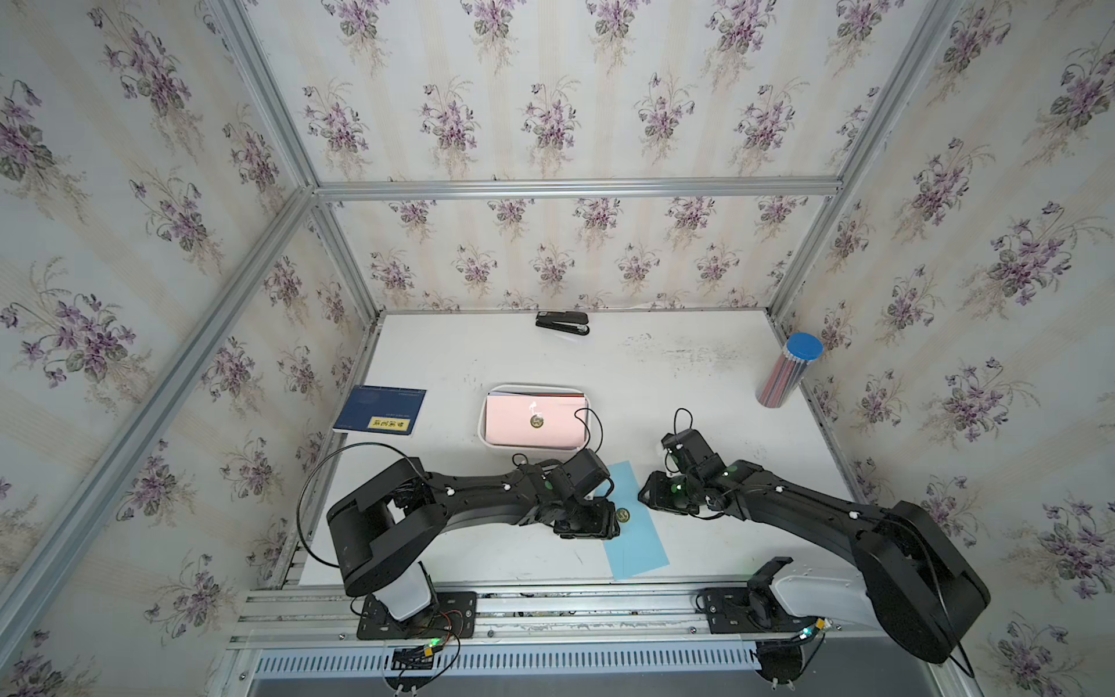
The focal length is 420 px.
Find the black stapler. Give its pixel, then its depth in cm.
(576, 322), 118.6 cm
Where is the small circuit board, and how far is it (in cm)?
(413, 656), 71.6 cm
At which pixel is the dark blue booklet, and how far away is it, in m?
(369, 408), 1.031 m
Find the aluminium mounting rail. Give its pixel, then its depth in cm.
(592, 643), 72.8 cm
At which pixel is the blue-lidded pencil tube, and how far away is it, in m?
(801, 349), 0.892 m
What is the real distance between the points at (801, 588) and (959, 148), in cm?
77.0
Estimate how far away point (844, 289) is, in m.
0.999
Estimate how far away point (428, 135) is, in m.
0.900
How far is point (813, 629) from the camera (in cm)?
71.5
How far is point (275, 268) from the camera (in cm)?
87.5
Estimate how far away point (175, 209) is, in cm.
64.3
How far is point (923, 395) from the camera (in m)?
0.797
